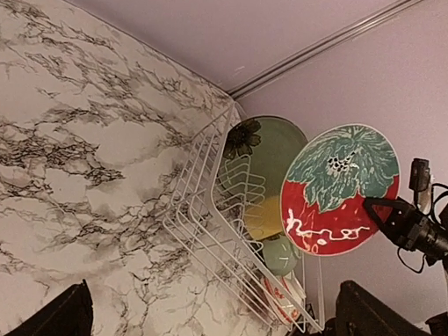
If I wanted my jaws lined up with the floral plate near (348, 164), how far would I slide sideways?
Right: 8.2 inches.

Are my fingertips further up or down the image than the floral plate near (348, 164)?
Down.

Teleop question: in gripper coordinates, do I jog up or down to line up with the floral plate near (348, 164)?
Down.

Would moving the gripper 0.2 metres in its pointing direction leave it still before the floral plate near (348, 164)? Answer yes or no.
Yes.

